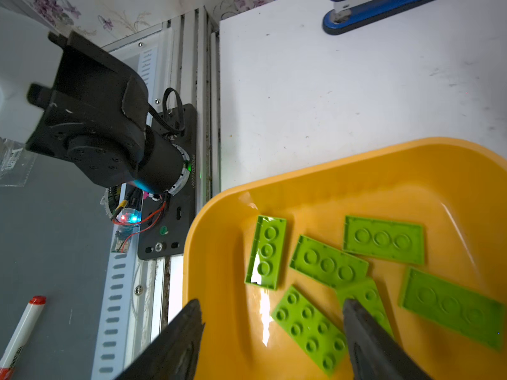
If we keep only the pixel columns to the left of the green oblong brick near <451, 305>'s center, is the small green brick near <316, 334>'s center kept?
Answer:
Yes
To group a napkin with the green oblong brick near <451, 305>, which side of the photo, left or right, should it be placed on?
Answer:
Right
